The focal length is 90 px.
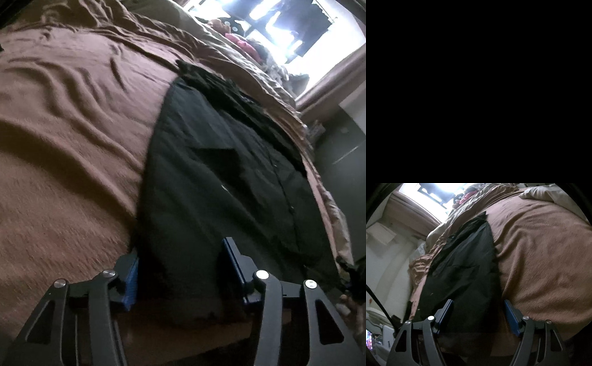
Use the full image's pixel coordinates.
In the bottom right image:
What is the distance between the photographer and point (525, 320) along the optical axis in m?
0.068

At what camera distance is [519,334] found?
5.8 cm
